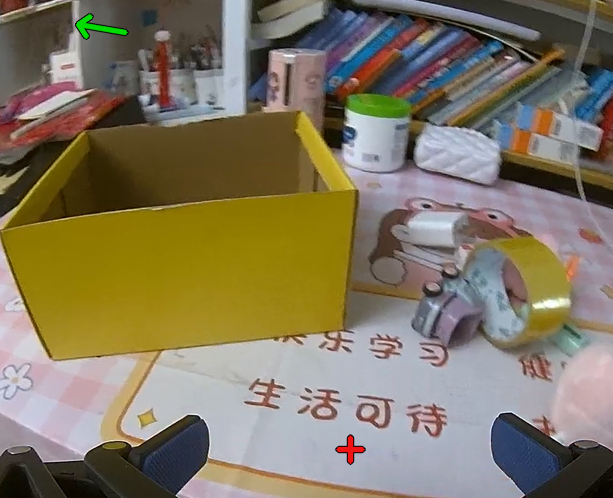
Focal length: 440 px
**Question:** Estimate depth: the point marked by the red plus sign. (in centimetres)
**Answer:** 24.7 cm

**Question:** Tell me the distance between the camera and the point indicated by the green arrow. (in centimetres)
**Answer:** 77.8 cm

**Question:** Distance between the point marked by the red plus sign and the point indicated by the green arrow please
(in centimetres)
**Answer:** 97.6 cm

